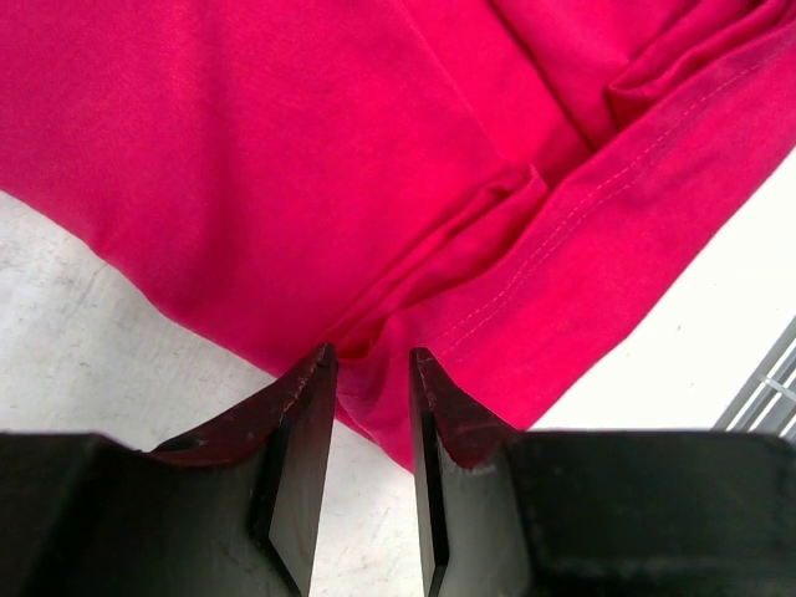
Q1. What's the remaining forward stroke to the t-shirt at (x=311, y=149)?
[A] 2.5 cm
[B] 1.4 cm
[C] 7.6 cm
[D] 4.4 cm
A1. [D]

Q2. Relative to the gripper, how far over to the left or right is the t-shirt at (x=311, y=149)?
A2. 1.8 cm to the left.

